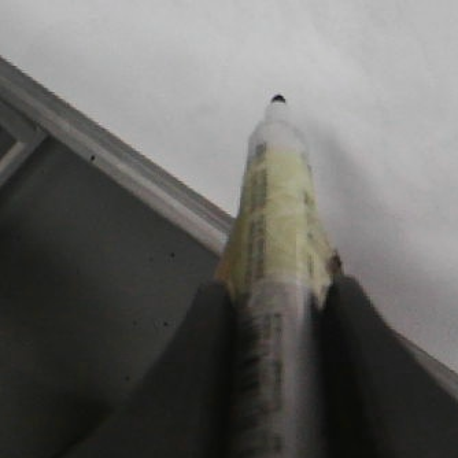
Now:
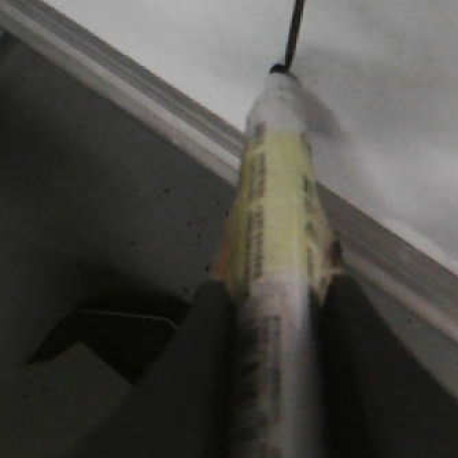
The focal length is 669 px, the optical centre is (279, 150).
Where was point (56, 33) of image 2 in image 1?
[139, 176]
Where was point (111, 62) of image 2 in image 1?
[182, 200]
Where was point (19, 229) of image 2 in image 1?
[14, 359]
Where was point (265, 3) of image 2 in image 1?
[312, 162]
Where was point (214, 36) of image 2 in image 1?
hidden
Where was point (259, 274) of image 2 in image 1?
moved
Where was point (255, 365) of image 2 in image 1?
on the gripper
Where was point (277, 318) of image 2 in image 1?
moved
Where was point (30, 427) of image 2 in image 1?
out of view
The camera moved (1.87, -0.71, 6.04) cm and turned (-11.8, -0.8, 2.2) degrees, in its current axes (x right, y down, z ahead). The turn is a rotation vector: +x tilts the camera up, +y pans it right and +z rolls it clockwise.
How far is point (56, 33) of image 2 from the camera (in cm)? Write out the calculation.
Match in image 1: (139, 176)
Lens distortion: small
Without the rotation = (139, 176) rotated by (11.8, 0.8, -2.2) degrees = (146, 43)
Shift in x = 146 - 56 = 90 px
Pixels from centre = 146 - 279 = -133 px
Depth = (focal length * move right - pixels from centre * move ahead) / shift = (669 * 1.87 - (-133) * 6.04) / 90 = (1251.03 - (-803.32)) / 90 = 2054.35 / 90 = 22.8 cm
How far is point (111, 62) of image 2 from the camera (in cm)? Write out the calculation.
Match in image 1: (182, 200)
Lens distortion: small
Without the rotation = (182, 200) rotated by (11.8, 0.8, -2.2) degrees = (190, 65)
Shift in x = 190 - 111 = 79 px
Pixels from centre = 190 - 279 = -89 px
Depth = (focal length * move right - pixels from centre * move ahead) / shift = (669 * 1.87 - (-89) * 6.04) / 79 = (1251.03 - (-537.56)) / 79 = 1788.59 / 79 = 22.6 cm
